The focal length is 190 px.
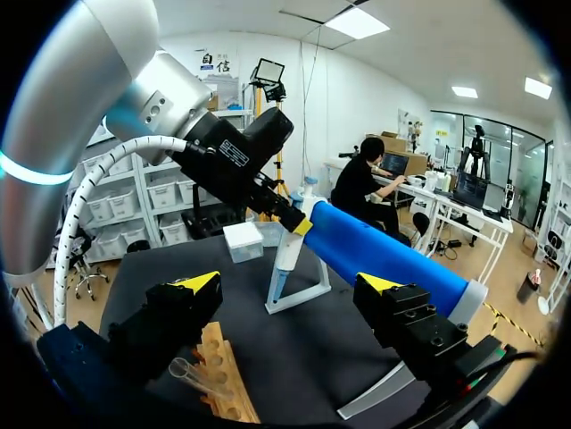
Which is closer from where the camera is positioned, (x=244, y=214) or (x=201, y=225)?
(x=201, y=225)

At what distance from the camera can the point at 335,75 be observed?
2359mm

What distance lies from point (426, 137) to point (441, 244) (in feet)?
12.749

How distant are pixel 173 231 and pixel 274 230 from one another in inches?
59.12

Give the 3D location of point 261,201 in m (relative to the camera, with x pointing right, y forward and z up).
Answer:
(-0.028, 0.189, 0.007)

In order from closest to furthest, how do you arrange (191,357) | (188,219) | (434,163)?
(191,357) → (188,219) → (434,163)

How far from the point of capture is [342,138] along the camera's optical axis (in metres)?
2.802

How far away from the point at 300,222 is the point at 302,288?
0.947 ft

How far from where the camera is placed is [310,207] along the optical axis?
0.840 ft

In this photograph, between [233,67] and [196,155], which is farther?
[233,67]

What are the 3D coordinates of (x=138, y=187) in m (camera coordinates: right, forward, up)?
(-1.415, 1.346, 0.202)

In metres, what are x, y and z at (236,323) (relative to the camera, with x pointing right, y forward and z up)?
(-0.113, 0.342, -0.247)

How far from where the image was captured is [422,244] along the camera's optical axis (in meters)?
1.436

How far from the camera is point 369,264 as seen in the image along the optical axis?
174 millimetres

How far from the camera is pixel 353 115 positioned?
2.752 meters

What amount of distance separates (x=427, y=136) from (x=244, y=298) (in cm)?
593.2

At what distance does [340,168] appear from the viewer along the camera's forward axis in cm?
221.6

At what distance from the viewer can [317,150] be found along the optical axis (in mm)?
2665

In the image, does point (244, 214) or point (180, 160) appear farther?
point (244, 214)

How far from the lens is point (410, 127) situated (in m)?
3.473

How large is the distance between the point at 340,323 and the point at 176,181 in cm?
173.5

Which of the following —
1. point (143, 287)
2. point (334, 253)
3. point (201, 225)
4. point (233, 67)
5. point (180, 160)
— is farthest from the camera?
point (233, 67)

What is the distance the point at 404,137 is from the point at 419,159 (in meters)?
1.125
